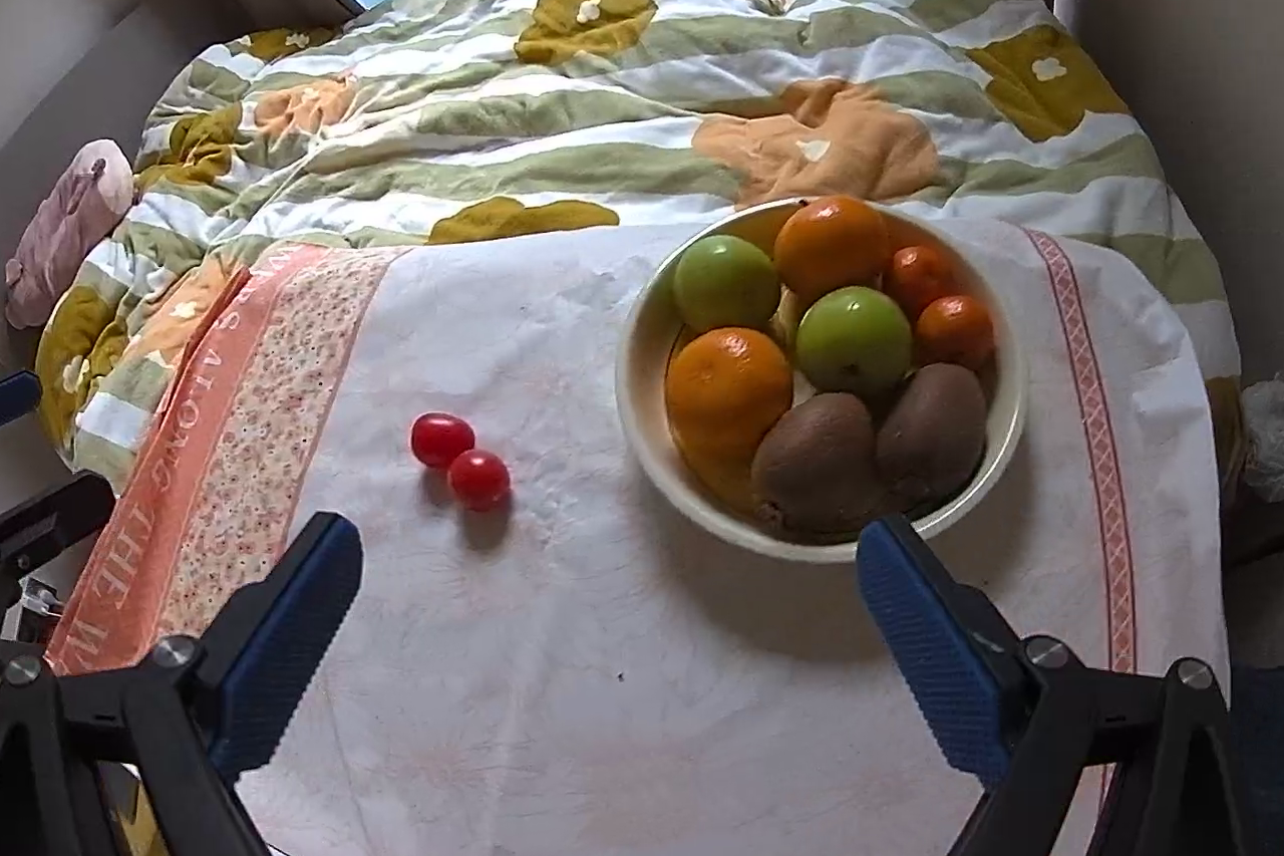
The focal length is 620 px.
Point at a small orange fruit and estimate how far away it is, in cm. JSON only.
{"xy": [834, 241], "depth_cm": 27.6}
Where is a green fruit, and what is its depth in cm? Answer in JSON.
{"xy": [728, 282], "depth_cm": 29.1}
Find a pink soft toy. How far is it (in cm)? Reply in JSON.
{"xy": [92, 196], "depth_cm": 83.2}
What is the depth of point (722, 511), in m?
0.258
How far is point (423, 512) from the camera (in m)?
0.319
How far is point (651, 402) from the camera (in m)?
0.300
